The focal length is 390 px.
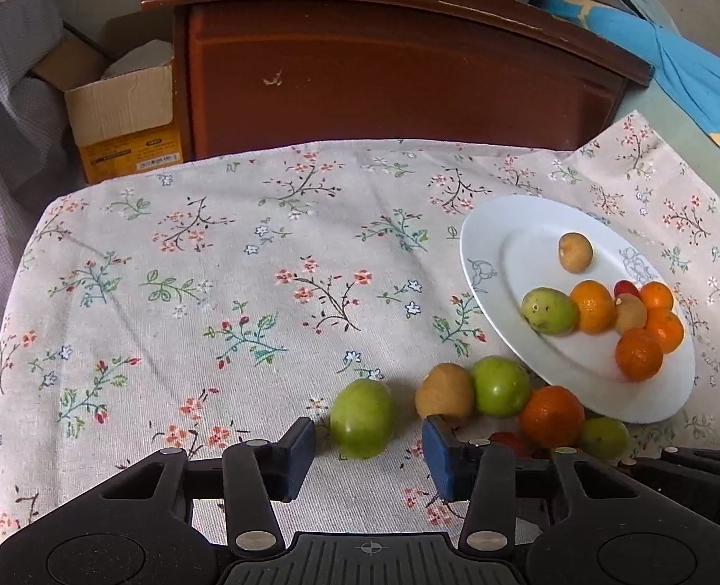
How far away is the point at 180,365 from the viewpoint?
0.587ft

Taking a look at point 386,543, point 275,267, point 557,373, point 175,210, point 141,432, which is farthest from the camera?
point 175,210

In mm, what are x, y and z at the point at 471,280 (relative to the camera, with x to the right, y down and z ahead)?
(65, -8, 222)

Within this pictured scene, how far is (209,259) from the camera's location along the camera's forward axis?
230 millimetres

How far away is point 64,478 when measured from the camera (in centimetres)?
12.6

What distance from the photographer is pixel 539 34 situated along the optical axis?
262 millimetres

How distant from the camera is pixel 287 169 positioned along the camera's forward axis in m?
0.298

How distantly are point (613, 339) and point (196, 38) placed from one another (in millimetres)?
356

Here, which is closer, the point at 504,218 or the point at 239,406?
the point at 239,406

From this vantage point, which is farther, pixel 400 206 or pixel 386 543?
pixel 400 206

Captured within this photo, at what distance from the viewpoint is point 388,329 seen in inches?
8.21

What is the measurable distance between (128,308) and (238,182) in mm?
130

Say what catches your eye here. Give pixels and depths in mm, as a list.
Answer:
- floral cloth [214, 293]: 213 mm
- white plate [499, 262]: 249 mm
- brown fruit [445, 392]: 165 mm
- dark wooden cabinet [398, 72]: 288 mm
- small green fruit [603, 438]: 158 mm
- cardboard box [123, 119]: 341 mm

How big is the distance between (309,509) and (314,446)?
0.090ft

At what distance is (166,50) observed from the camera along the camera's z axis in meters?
0.431

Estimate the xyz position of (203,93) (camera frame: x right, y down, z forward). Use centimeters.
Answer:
(-11.9, -15.4, 25.7)

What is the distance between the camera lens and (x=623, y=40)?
0.332 meters

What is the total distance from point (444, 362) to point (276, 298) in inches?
3.85
